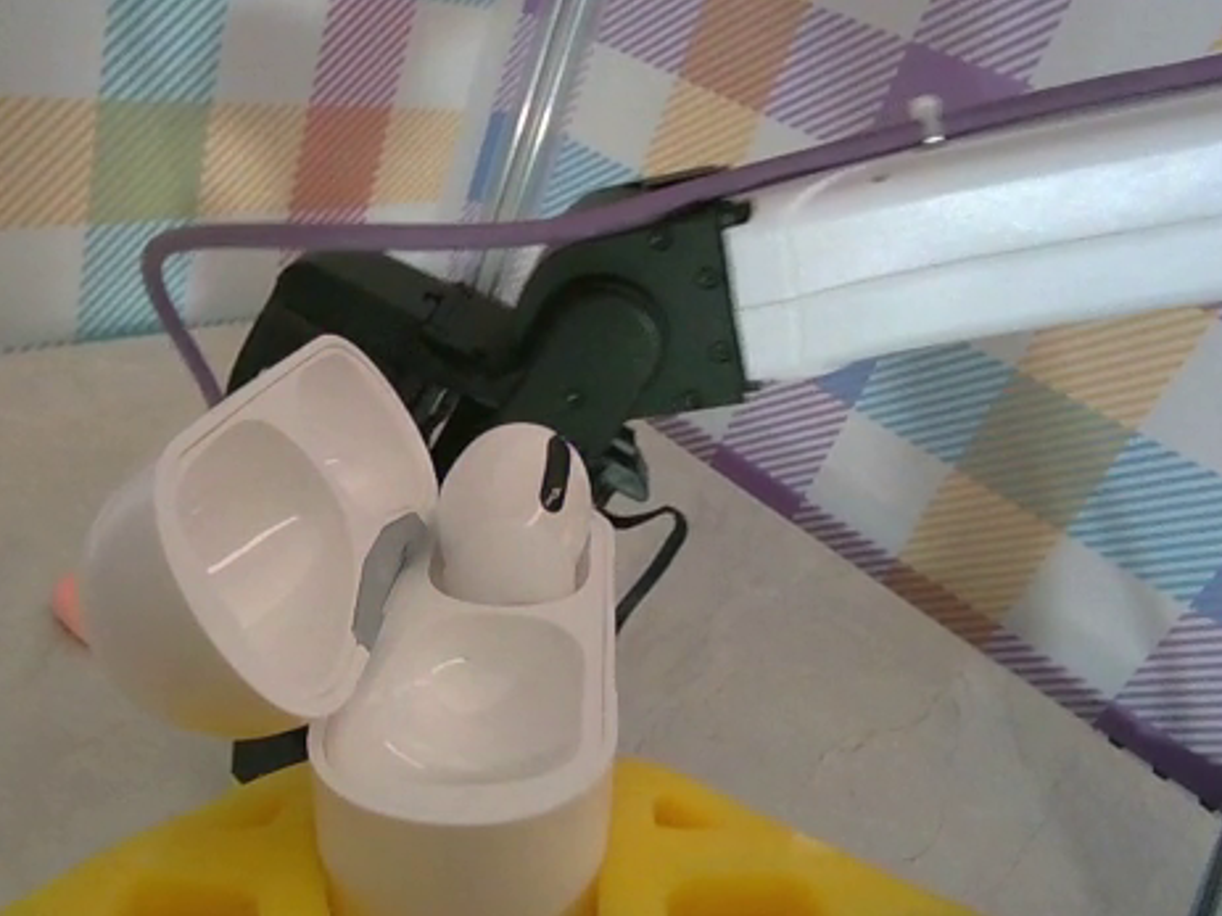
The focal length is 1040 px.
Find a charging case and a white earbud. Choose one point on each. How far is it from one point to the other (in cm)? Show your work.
Charging case: pixel (259, 595), depth: about 7.3 cm
White earbud: pixel (513, 521), depth: about 9.3 cm
Difference in the image plane: about 1.9 cm
Depth difference = 9.3 - 7.3 = 2.0 cm
Total distance = sqrt(difference in the image plane^2 + depth difference^2) = sqrt(1.9^2 + 2.0^2) = 2.8 cm
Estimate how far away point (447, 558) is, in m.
0.093
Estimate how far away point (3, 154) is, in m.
0.644
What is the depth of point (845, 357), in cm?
29.6
